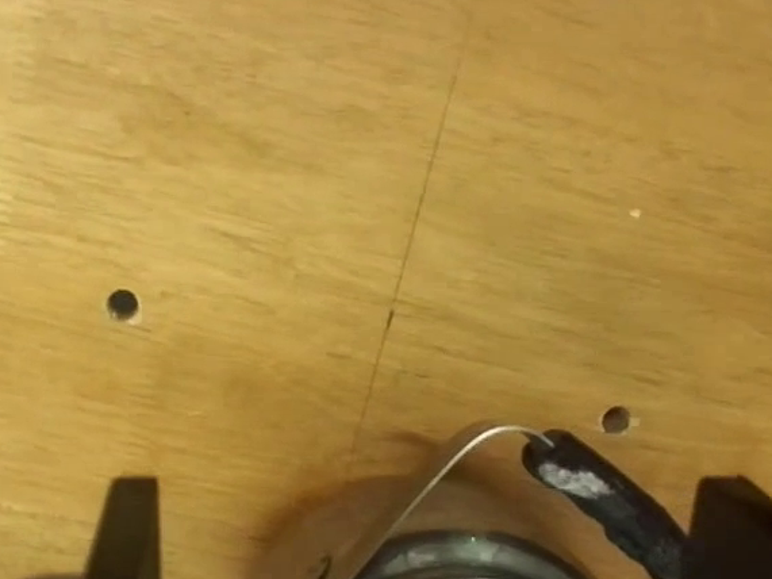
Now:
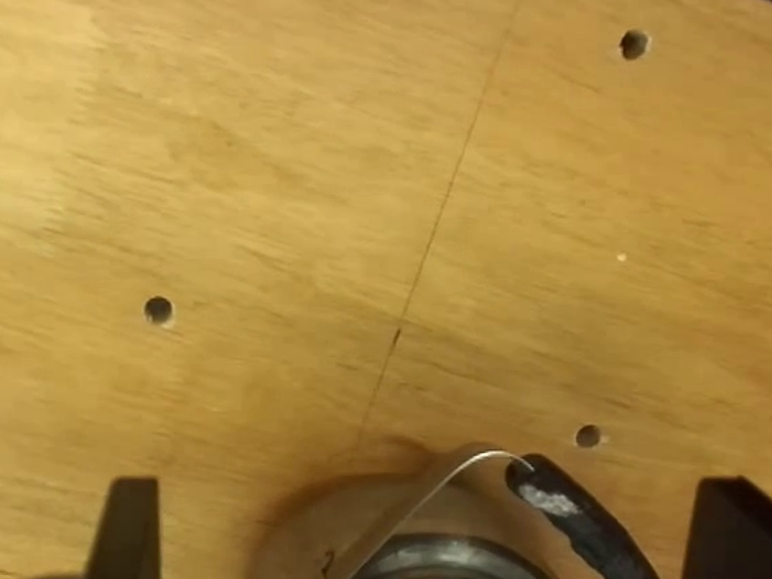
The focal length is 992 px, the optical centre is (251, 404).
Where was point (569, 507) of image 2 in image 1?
[599, 487]
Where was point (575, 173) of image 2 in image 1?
[575, 121]
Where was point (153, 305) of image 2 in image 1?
[116, 299]
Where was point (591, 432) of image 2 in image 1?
[619, 414]
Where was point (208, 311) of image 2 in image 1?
[178, 303]
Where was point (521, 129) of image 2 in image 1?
[510, 75]
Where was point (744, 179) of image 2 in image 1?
[766, 115]
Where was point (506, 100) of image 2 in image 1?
[491, 44]
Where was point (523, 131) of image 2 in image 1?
[513, 78]
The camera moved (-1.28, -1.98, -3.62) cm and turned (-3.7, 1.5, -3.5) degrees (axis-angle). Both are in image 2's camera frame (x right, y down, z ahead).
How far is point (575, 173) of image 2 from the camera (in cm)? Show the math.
Same point in image 1: (575, 121)
Lens distortion: small
With the camera's turn undone = (575, 121) rotated by (3.7, -1.5, 3.5) degrees = (571, 73)
Parallax in y = 73 - 173 = -100 px
Pixels from centre = 73 - 404 = -331 px
Depth = (focal length * move down - pixels from centre * move ahead) / parallax = (992 * (-1.98) - (-331) * (-3.62)) / (-100) = (-1964.16 - 1198.22) / (-100) = -3162.38 / (-100) = 31.6 cm
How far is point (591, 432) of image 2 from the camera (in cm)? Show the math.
Same point in image 1: (619, 414)
Lens distortion: small
With the camera's turn undone = (619, 414) rotated by (3.7, -1.5, 3.5) degrees = (591, 372)
Parallax in y = 372 - 432 = -60 px
Pixels from centre = 372 - 404 = -32 px
Depth = (focal length * move down - pixels from centre * move ahead) / parallax = (992 * (-1.98) - (-32) * (-3.62)) / (-60) = (-1964.16 - 115.84) / (-60) = -2080 / (-60) = 34.7 cm
